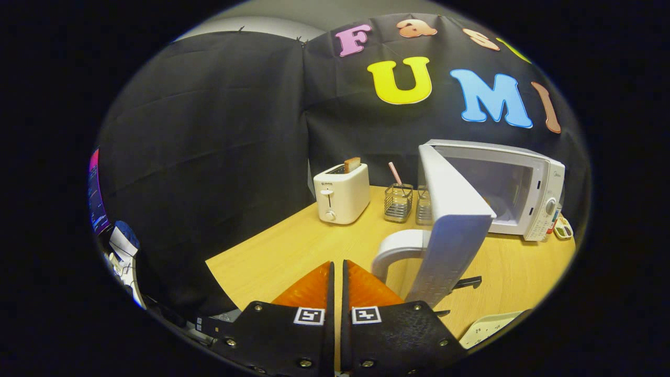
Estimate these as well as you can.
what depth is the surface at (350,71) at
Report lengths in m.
About 0.674 m
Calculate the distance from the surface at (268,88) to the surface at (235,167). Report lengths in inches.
About 20.0 in
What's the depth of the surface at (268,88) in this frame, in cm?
About 66.8 cm
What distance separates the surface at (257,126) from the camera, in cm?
About 70.1 cm
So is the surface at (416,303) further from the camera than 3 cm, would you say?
Yep
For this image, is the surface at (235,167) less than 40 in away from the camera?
Yep
